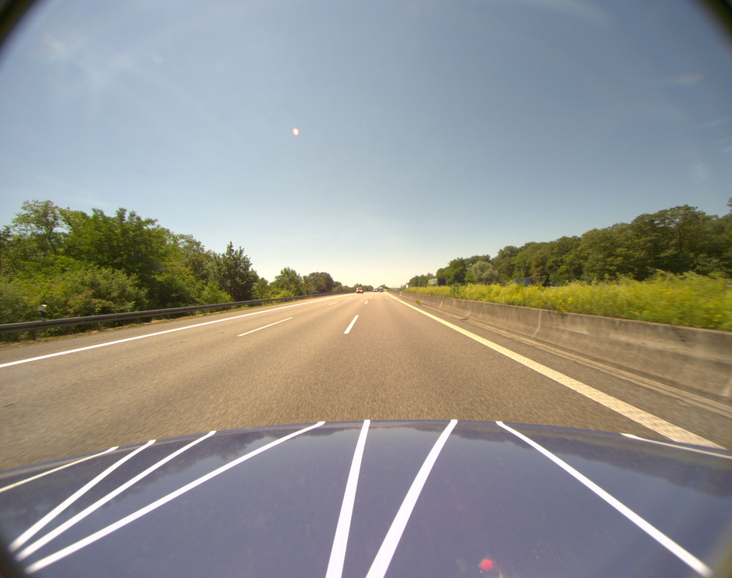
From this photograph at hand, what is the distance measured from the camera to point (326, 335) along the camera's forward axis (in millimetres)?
9303

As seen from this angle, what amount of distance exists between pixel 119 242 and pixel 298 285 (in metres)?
33.5

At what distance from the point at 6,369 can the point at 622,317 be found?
13612mm

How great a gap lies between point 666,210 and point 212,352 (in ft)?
357

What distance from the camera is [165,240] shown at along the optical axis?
18.8 metres

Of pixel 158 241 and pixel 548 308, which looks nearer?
pixel 548 308

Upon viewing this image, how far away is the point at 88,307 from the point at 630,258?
10137 centimetres

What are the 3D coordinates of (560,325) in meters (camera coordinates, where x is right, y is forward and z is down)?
(4.52, 6.04, 0.78)

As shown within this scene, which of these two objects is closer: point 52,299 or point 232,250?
point 52,299

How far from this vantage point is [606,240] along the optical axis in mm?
75847

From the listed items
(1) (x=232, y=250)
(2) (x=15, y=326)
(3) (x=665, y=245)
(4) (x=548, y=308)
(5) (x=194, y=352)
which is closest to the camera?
(4) (x=548, y=308)

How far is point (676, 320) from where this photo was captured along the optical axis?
4.14 meters

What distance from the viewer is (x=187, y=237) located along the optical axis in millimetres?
53597

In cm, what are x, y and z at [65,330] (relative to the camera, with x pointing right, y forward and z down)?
(-1400, 1193, 179)

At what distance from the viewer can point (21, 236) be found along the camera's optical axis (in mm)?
40665

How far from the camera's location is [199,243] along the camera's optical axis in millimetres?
55374

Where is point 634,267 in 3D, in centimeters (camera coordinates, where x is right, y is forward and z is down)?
(7187, 6928, -667)

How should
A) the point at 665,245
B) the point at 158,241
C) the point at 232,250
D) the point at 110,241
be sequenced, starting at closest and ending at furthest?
1. the point at 110,241
2. the point at 158,241
3. the point at 232,250
4. the point at 665,245

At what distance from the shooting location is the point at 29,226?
40.7 meters

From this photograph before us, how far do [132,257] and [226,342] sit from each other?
51.8ft

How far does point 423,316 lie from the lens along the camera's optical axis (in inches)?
560

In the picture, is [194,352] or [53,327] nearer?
[194,352]

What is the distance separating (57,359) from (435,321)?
12777 mm
